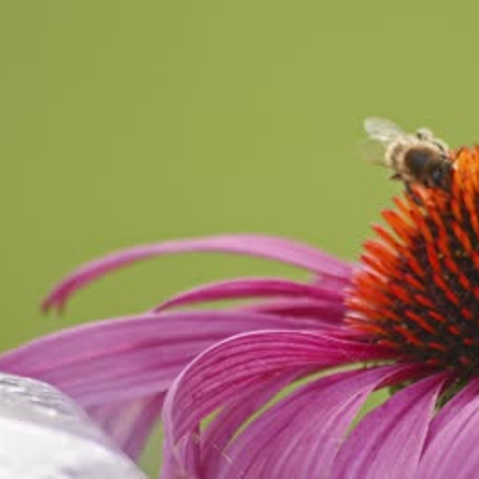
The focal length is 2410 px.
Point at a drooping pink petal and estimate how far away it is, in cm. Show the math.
Location: (202, 245)
Edge pixels: (57, 285), (347, 263)
Span in pixels = sqrt((347 - 57)**2 + (285 - 263)**2) = 291 px
True span ~ 3.8 cm
Distance = focal length * true span / span in pixels = 2410 * 3.8 / 291 = 31.5 cm
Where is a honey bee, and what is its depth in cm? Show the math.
Location: (412, 153)
Edge pixels: (363, 122), (450, 178)
Span in pixels = sqrt((450 - 363)**2 + (178 - 122)**2) = 103 px
True span ~ 1.2 cm
Distance = focal length * true span / span in pixels = 2410 * 1.2 / 103 = 28.1 cm
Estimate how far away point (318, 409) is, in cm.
26.6
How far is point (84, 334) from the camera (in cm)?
27.9
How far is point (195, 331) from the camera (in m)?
0.282
